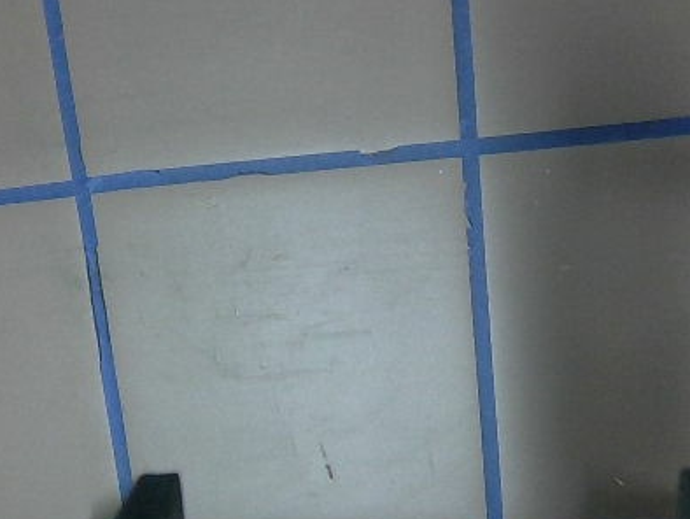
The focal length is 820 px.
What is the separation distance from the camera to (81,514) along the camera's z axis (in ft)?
1.795

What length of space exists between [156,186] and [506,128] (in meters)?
0.211

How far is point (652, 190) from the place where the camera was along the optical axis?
1.489 feet

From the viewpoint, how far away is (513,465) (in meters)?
0.492

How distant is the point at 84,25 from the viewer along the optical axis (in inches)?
19.39

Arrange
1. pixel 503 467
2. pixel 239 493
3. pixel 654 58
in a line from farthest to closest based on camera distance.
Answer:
pixel 239 493 > pixel 503 467 > pixel 654 58

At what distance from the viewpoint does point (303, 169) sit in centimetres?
48.5

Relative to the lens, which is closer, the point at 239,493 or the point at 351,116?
the point at 351,116

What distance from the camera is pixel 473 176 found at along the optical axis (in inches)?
18.46

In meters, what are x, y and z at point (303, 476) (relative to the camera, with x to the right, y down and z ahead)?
(-0.026, 0.137, 0.516)

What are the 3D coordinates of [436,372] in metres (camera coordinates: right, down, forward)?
(0.056, 0.068, 0.491)

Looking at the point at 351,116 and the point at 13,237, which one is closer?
the point at 351,116

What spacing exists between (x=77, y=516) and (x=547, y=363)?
1.067 feet

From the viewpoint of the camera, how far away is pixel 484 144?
46.5 cm

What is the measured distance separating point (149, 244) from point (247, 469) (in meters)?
0.155

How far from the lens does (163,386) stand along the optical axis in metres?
0.522

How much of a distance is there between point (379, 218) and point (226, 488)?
20.2 cm

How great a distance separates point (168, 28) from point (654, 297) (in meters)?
0.320

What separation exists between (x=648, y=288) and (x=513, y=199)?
0.303 ft

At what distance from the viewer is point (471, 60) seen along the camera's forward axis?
1.506 feet

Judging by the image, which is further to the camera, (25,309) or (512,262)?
(25,309)

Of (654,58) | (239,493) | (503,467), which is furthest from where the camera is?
(239,493)

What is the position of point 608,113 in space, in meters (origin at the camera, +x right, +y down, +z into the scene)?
(0.146, -0.081, 0.451)
